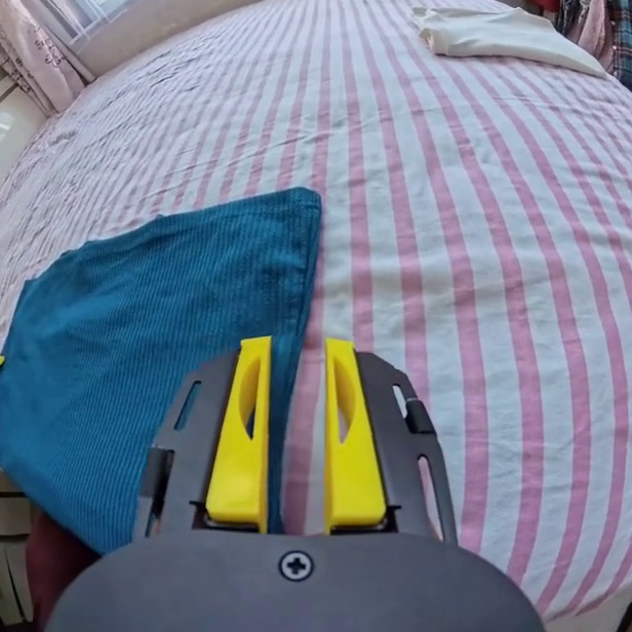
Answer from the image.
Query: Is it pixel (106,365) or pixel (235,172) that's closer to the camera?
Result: Pixel (106,365)
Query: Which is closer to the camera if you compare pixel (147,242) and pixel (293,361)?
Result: Pixel (293,361)
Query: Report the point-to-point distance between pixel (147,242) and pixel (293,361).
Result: 259 millimeters
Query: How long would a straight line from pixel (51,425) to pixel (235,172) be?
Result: 411 millimeters
